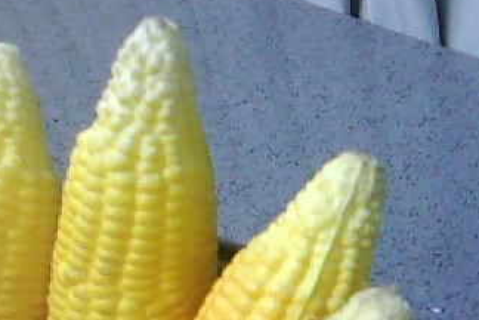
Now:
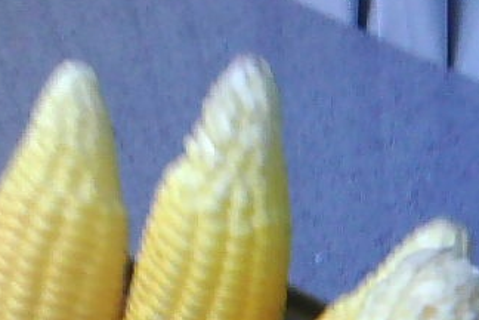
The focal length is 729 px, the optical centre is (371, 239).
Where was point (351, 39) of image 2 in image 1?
[343, 27]
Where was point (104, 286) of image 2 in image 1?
[32, 250]
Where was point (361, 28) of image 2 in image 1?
[353, 18]
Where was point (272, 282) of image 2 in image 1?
[192, 230]
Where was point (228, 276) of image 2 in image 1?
[140, 226]
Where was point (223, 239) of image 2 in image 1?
[133, 190]
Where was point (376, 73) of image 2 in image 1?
[368, 53]
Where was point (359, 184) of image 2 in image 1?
hidden
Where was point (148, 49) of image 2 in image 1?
hidden
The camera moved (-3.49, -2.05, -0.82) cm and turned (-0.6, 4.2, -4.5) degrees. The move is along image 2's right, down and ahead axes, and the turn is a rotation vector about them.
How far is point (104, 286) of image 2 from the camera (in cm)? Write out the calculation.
Match in image 1: (32, 250)
Lens distortion: small
Corrected for the turn = (32, 250) rotated by (0.6, -4.2, 4.5) degrees = (-35, 213)
Parallax in x = -35 − 104 = -139 px
Pixels from centre = -35 − 371 = -406 px
Depth = (focal length × move right − pixels from centre × move ahead) / parallax = (729 × (-3.49) − (-406) × (-0.82)) / (-139) = (-2544.21 − 332.92) / (-139) = -2877.13 / (-139) = 20.7 cm
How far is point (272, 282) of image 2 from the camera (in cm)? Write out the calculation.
Match in image 1: (192, 230)
Lens distortion: small
Corrected for the turn = (192, 230) rotated by (0.6, -4.2, 4.5) degrees = (136, 206)
Parallax in x = 136 − 272 = -136 px
Pixels from centre = 136 − 371 = -235 px
Depth = (focal length × move right − pixels from centre × move ahead) / parallax = (729 × (-3.49) − (-235) × (-0.82)) / (-136) = (-2544.21 − 192.7) / (-136) = -2736.91 / (-136) = 20.1 cm
